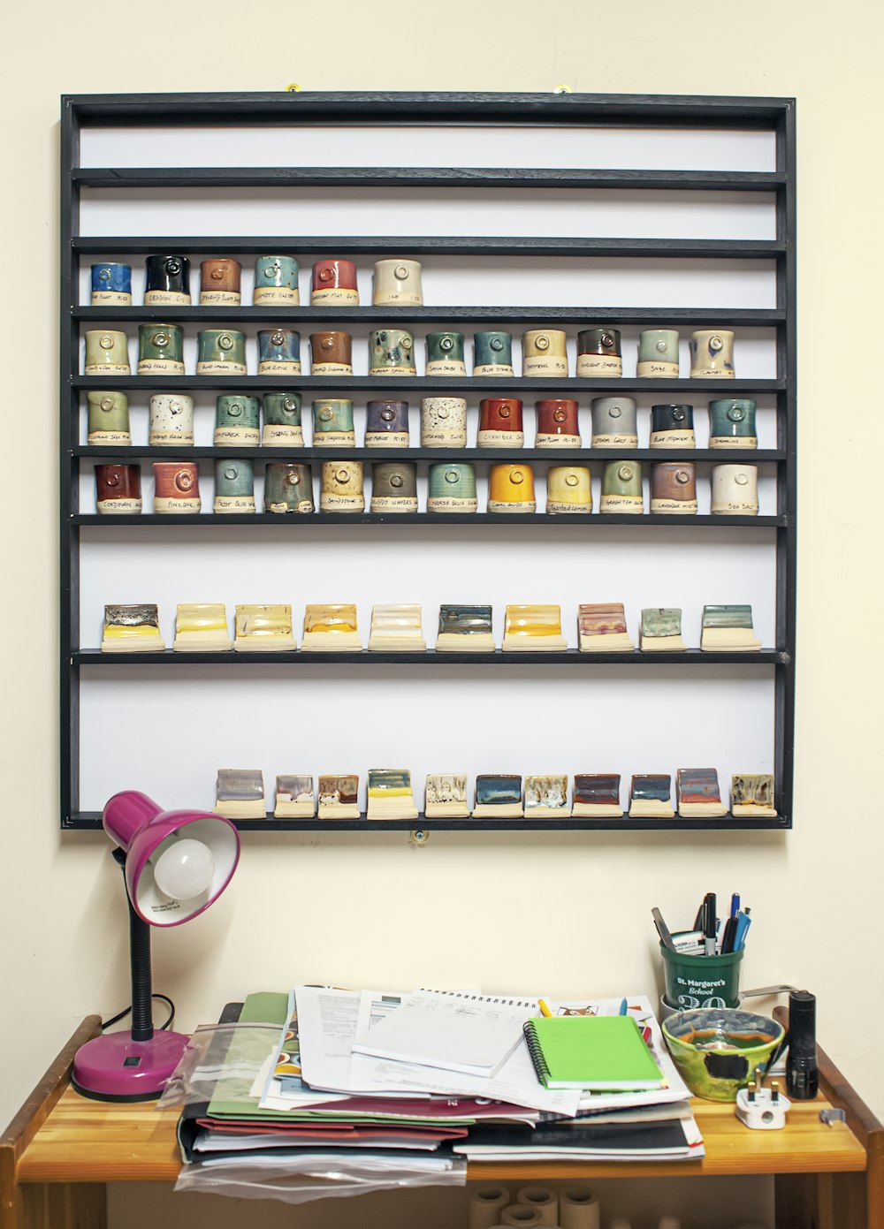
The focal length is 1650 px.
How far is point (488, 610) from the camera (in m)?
1.93
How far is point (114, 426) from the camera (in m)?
1.92
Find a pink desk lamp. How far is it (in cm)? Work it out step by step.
Location: (163, 899)
Endpoints: (120, 1099), (179, 811)
Apparent size = √((179 − 120)² + (1099 − 811)²) = 294 px
Actual size ≈ 31.9 cm
Depth = focal length × actual size / apparent size = 1650 × 31.9 / 294 = 179.0 cm
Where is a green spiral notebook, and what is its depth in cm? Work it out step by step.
Location: (591, 1053)
Endpoints: (525, 1040), (659, 1068)
Apparent size = √((659 − 525)² + (1068 − 1040)²) = 137 px
Actual size ≈ 14.4 cm
Depth = focal length × actual size / apparent size = 1650 × 14.4 / 137 = 173.4 cm
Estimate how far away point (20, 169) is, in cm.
193.9
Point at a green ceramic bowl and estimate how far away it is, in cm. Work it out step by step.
Location: (720, 1049)
Endpoints: (669, 1051), (779, 1043)
Apparent size = √((779 − 669)² + (1051 − 1043)²) = 110 px
Actual size ≈ 11.8 cm
Depth = focal length × actual size / apparent size = 1650 × 11.8 / 110 = 177.0 cm
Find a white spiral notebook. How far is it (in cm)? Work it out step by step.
Location: (449, 1030)
Endpoints: (355, 1037), (537, 1012)
Apparent size = √((537 − 355)² + (1037 − 1012)²) = 184 px
Actual size ≈ 19.9 cm
Depth = focal length × actual size / apparent size = 1650 × 19.9 / 184 = 178.5 cm
